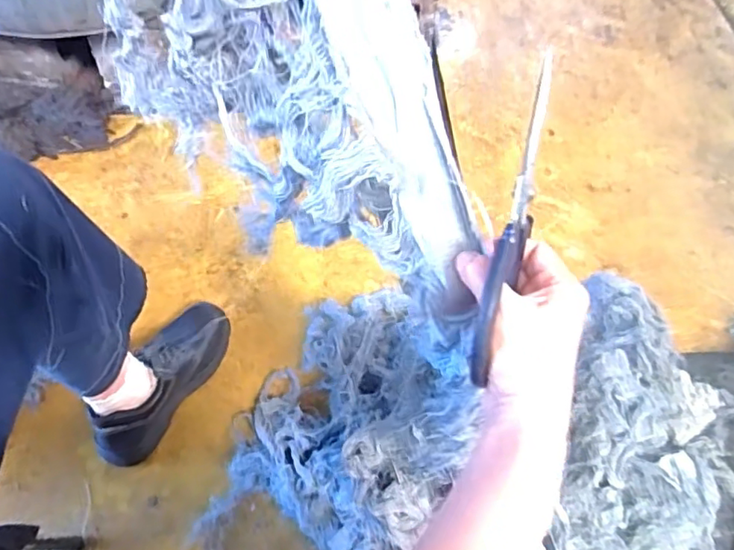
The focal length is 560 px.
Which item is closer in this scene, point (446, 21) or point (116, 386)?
point (116, 386)

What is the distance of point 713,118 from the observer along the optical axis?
1.29 meters

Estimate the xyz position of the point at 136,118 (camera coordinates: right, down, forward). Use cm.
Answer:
(-48.1, -32.7, 117.8)

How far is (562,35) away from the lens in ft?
4.78

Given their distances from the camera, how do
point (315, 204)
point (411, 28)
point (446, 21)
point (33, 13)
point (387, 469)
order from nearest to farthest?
point (411, 28), point (315, 204), point (387, 469), point (33, 13), point (446, 21)

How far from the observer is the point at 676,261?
3.493 ft

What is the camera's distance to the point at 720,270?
3.476ft

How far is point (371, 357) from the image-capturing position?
87.0 cm

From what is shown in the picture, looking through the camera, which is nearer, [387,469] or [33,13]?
[387,469]

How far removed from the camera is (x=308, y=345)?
874 mm

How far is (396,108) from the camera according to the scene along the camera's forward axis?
1.149 feet

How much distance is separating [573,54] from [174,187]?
103.2 centimetres

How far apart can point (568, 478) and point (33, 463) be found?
2.378ft

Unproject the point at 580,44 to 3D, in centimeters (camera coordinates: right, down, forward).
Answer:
(54.7, -59.1, 144.1)

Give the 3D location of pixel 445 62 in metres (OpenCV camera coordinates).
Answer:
(0.188, -0.506, 1.343)

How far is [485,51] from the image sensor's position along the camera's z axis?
135.7cm

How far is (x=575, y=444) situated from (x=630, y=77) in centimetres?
101.0

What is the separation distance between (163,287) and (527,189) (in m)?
0.79

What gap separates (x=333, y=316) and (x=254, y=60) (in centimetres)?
51.3

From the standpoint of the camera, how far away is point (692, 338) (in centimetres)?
96.7

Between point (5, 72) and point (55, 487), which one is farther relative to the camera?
point (5, 72)

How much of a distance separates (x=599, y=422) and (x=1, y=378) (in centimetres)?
65.1

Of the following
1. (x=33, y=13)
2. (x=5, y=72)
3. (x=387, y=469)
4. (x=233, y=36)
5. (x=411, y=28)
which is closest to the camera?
(x=411, y=28)
